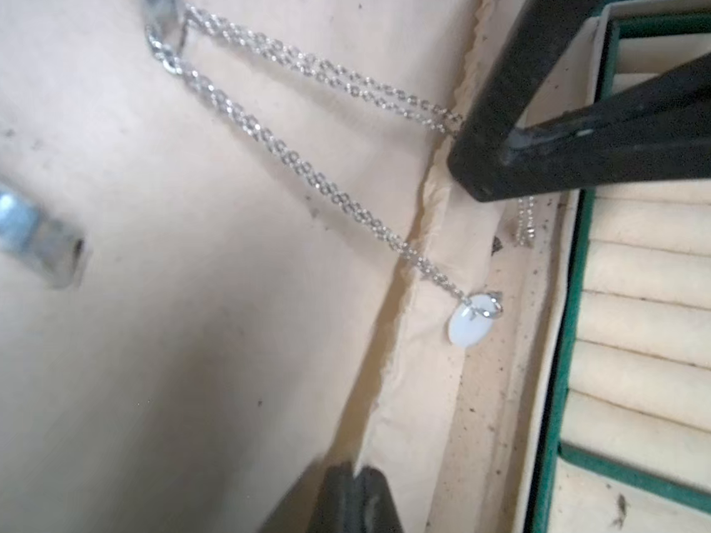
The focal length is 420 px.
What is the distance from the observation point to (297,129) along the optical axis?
0.091 metres

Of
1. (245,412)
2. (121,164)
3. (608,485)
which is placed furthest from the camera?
(608,485)

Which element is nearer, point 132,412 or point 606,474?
point 132,412

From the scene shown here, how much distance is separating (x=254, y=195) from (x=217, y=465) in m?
0.051

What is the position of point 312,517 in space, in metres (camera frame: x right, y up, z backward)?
(-0.008, -0.045, -0.081)

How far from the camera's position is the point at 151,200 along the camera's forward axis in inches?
2.71

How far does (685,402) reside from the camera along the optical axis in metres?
0.137

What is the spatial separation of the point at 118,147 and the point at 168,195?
0.010 m

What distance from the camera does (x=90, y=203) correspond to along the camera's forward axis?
0.062 m

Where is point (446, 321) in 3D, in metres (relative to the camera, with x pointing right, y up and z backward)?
(0.032, -0.018, -0.148)

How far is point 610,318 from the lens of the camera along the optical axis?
0.153 metres

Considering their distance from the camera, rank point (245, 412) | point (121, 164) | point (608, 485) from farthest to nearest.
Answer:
point (608, 485) → point (245, 412) → point (121, 164)

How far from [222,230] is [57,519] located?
5.0 centimetres

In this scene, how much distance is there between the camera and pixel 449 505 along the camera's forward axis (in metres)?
0.143

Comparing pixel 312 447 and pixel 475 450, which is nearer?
pixel 312 447

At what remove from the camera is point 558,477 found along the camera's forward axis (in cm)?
14.4

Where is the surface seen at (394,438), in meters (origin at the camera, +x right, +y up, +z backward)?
(0.012, -0.049, -0.129)

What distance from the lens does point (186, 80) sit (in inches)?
2.80

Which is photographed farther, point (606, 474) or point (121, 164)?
point (606, 474)

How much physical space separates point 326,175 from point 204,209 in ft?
0.107

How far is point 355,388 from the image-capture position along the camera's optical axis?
0.118m

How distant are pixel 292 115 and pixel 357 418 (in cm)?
7.4

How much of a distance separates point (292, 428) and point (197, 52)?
7.7 centimetres
